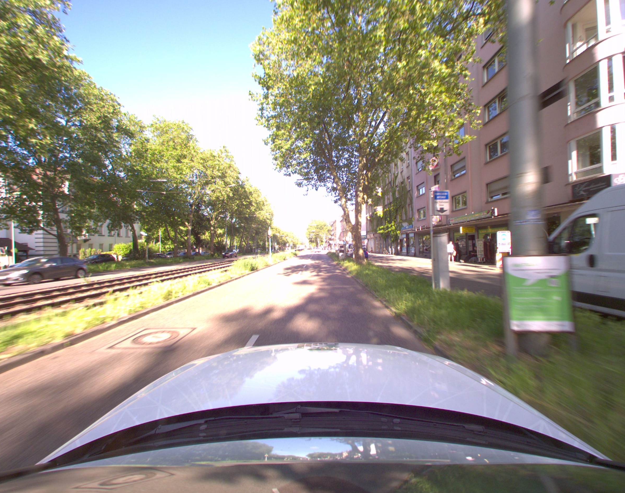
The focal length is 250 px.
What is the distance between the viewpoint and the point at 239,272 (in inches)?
529

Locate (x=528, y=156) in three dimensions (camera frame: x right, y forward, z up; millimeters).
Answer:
(2582, 3021, 1057)

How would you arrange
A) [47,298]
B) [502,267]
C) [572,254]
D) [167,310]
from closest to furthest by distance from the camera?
1. [502,267]
2. [572,254]
3. [167,310]
4. [47,298]

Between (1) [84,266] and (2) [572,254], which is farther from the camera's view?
(1) [84,266]

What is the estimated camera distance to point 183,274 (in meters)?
17.9

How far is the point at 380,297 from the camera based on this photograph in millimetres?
7162

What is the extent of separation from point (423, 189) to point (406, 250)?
9270mm

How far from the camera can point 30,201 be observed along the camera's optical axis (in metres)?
22.7

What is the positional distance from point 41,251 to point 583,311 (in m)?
55.8

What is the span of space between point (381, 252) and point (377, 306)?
146ft

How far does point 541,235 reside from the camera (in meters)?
3.04

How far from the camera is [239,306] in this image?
686cm

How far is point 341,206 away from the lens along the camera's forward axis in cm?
2171

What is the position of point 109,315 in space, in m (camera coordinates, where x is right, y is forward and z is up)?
(-4.30, 5.44, -1.46)

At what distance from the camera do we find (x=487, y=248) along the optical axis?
17.9 m

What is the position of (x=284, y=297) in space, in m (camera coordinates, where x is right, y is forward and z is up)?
(-0.88, 7.96, -1.58)

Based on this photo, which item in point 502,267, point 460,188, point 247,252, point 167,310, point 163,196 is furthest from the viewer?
point 247,252

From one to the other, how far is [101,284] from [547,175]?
17082mm

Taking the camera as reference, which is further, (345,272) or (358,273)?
(345,272)

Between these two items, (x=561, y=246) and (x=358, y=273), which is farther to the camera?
(x=358, y=273)

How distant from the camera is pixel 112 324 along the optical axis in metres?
5.17

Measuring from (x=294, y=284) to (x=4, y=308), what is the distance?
9.00 m

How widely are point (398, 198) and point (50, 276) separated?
3744 cm
